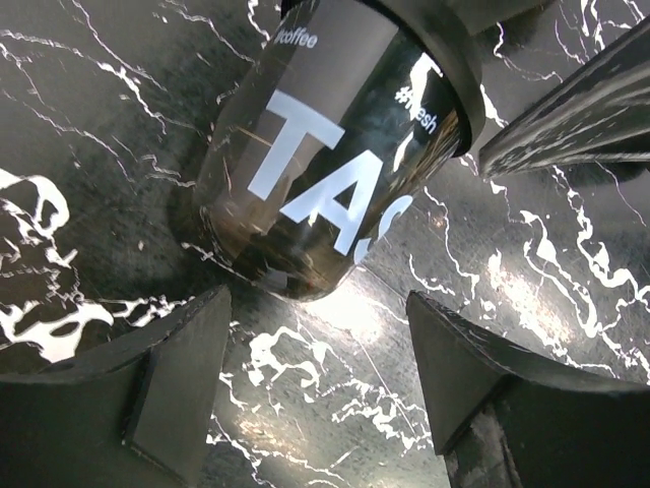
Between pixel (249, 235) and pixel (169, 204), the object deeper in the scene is pixel (169, 204).
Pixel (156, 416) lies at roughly 0.083 m from the camera.
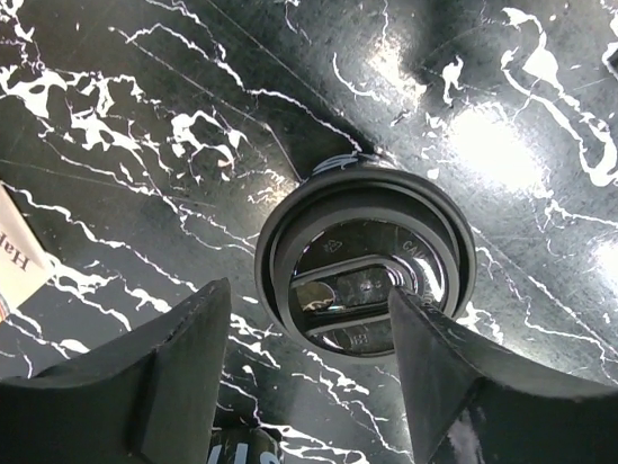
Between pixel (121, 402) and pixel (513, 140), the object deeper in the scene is pixel (513, 140).
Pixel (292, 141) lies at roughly 0.254 m from the camera.
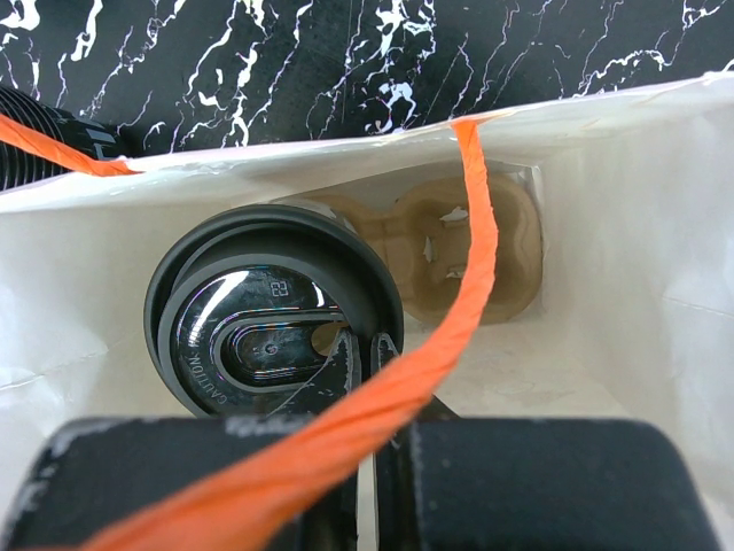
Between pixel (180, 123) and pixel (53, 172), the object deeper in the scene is pixel (180, 123).
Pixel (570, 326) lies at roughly 0.259 m from the camera.
